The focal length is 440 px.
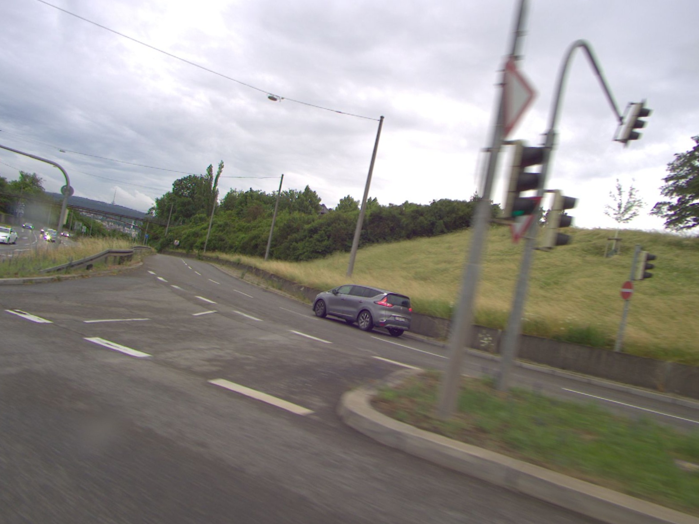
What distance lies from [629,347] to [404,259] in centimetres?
1954

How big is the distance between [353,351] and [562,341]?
8.36m

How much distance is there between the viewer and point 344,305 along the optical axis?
57.4 feet

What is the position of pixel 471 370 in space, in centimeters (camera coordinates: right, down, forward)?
(281, 239, 1001)

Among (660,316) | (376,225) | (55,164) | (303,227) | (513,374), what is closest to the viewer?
(513,374)

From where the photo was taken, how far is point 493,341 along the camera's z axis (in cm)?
1564

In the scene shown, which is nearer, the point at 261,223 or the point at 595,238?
the point at 595,238

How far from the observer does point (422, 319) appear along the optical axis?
1830 cm

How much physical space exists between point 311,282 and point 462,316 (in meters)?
21.9

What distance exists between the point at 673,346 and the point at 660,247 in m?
14.6

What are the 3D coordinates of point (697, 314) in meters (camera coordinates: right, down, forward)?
(11.99, 1.75, 14.92)

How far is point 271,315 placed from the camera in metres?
14.3

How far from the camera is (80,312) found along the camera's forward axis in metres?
9.78

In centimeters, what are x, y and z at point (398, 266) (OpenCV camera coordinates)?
(345, 27, 3091)

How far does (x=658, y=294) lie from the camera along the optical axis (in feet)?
57.1

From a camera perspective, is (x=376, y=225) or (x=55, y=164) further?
(x=376, y=225)

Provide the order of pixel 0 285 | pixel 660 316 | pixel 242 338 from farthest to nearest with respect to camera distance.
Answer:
pixel 660 316, pixel 0 285, pixel 242 338

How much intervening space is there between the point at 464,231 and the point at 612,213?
15043mm

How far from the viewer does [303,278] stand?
29049 mm

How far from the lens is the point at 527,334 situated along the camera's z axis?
15.2 meters

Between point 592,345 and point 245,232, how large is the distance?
6794 cm

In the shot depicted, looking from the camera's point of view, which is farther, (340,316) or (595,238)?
(595,238)

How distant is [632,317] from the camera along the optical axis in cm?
1548
